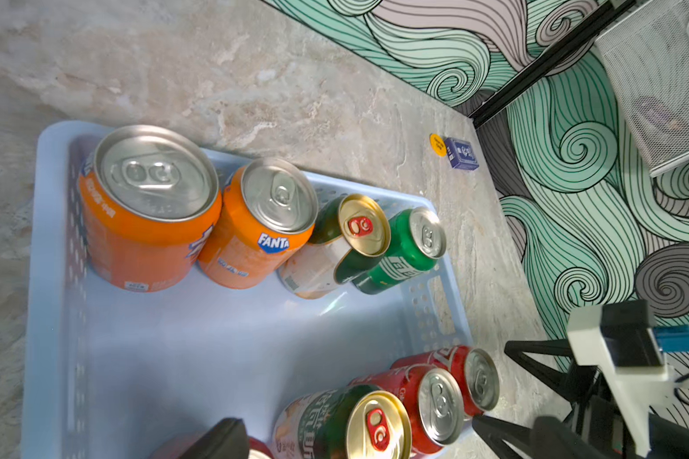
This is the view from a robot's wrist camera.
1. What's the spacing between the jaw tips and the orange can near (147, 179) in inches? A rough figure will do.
7 in
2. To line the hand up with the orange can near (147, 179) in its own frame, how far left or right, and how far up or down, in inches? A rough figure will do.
5 in left / 2 in up
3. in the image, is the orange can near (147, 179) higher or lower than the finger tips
higher
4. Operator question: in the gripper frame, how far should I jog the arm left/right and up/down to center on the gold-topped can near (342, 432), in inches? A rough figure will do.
1 in left / 3 in down
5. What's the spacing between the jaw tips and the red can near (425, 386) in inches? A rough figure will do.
6 in
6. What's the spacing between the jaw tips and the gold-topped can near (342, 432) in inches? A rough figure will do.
4 in
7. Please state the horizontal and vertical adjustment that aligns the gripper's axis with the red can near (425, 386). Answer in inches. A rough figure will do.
1 in right / 4 in down
